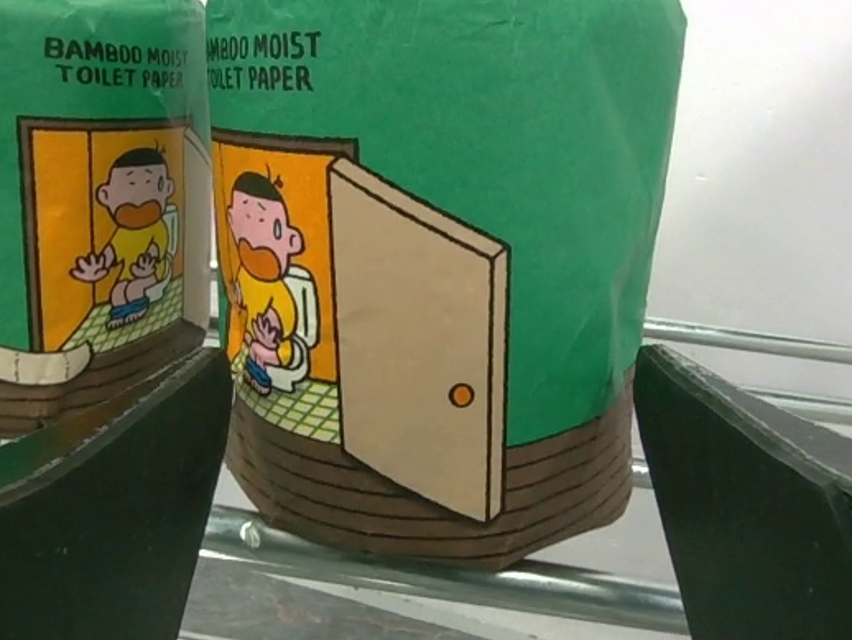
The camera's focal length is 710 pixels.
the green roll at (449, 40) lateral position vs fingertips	Right 3 millimeters.
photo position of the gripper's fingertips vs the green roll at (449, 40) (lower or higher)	Lower.
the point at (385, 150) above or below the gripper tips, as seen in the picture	Above.
